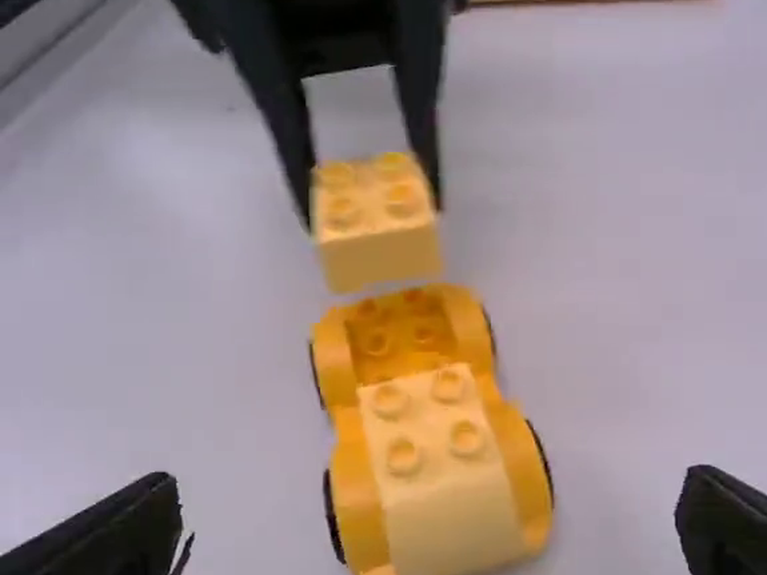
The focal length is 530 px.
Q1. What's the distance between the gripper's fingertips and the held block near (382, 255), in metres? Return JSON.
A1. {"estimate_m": 0.067}

